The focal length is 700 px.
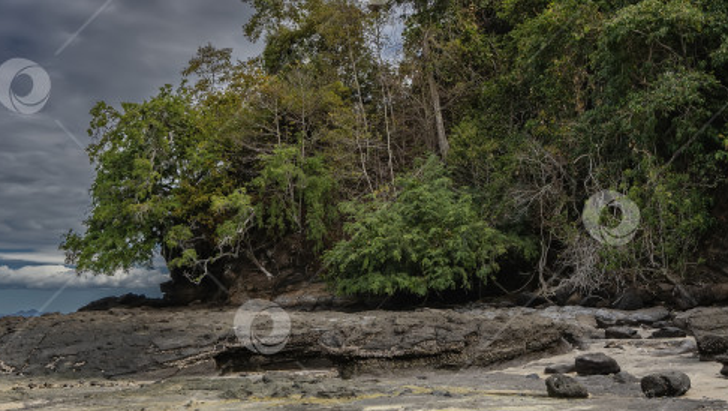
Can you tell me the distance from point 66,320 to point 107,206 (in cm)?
1106

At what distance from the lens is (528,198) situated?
2140 centimetres

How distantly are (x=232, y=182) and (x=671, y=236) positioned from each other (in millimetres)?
16702

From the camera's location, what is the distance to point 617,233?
1900 centimetres

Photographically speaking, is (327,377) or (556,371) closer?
(556,371)

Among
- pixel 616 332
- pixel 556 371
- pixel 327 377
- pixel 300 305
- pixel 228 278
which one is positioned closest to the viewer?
pixel 556 371

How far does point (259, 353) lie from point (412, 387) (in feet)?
15.2

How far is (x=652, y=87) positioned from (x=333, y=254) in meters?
10.1

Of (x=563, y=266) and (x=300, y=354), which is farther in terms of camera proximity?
(x=563, y=266)

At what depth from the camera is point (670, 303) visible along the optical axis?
18.5m

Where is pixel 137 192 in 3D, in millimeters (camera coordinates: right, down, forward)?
(-8727, -481, 26904)

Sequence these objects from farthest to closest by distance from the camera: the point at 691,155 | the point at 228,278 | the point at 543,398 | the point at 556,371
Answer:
the point at 228,278 > the point at 691,155 > the point at 556,371 > the point at 543,398

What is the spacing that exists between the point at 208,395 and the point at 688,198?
13.9 metres

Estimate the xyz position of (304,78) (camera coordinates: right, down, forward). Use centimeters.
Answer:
(-229, -486, 2731)

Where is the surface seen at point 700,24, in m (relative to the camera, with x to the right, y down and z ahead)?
(8.42, -4.51, 18.08)

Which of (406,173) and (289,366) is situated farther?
(406,173)

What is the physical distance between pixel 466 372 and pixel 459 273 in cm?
933

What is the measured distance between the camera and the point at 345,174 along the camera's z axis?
83.3 ft

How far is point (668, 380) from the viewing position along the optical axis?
7.33m

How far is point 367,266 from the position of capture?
2080 cm

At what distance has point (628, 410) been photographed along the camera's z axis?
645 centimetres

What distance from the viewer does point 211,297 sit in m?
29.1

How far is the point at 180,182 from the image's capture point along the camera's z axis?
27.6 meters
